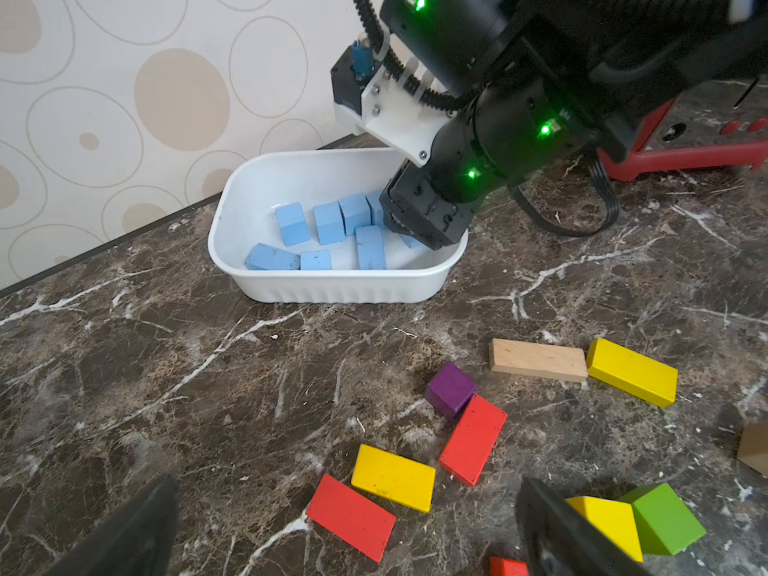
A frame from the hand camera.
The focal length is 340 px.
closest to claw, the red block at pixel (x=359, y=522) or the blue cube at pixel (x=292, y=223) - the red block
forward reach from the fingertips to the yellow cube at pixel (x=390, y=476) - 4.4 in
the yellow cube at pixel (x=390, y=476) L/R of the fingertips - right
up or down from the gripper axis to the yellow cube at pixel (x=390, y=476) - down
